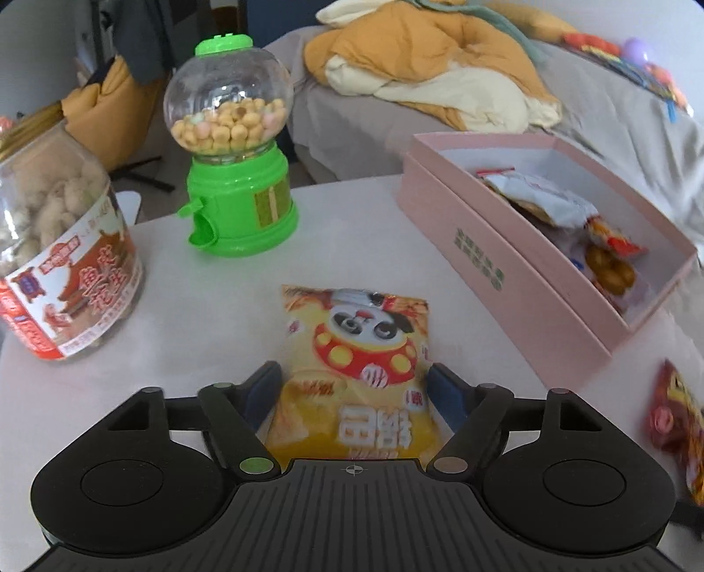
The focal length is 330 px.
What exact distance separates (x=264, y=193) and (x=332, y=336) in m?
0.115

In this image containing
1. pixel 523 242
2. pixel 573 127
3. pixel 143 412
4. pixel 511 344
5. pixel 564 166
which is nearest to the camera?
pixel 143 412

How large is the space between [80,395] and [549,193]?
340 millimetres

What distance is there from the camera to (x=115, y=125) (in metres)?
0.856

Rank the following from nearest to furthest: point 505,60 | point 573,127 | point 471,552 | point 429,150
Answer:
point 471,552 → point 429,150 → point 505,60 → point 573,127

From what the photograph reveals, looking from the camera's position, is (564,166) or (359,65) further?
(359,65)

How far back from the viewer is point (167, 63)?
77.2cm

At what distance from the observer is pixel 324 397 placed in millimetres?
118

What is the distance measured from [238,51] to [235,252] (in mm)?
133

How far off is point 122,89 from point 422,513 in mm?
1306

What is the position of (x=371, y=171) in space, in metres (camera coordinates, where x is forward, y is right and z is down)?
(0.697, 0.040, -0.265)

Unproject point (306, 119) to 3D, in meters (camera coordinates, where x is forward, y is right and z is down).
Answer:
(0.992, -0.157, -0.577)

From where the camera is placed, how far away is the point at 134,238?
0.749 ft

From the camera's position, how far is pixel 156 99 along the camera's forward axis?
955 mm

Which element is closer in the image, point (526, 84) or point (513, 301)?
point (513, 301)

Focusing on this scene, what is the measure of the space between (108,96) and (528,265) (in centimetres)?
130.8

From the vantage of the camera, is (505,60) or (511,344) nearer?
(511,344)

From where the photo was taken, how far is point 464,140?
0.771 feet

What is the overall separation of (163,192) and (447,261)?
1484 mm

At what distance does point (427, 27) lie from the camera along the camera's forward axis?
63.9 centimetres

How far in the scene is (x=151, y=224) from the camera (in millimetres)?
243

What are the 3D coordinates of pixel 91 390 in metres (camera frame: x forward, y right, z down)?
(0.136, -0.149, 0.057)

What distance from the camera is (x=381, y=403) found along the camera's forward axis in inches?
4.62
